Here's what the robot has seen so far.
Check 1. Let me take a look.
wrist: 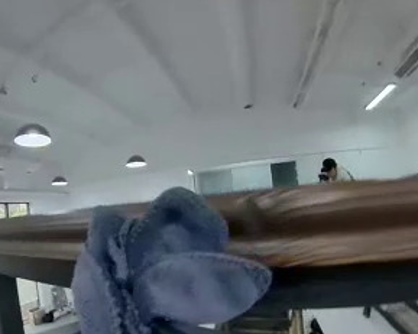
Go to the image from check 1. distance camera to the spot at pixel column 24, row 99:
3.34 metres
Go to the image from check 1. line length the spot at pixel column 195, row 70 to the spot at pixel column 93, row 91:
2.11 metres
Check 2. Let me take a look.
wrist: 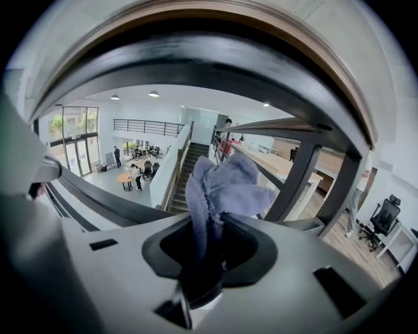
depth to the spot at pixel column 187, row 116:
7.11 metres
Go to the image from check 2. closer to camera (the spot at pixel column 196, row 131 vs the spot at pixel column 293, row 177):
The spot at pixel column 293, row 177
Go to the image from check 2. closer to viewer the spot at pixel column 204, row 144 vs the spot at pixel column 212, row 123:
The spot at pixel column 204, row 144
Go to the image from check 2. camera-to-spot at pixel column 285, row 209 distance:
0.28 metres
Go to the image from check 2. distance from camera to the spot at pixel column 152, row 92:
3.78 metres
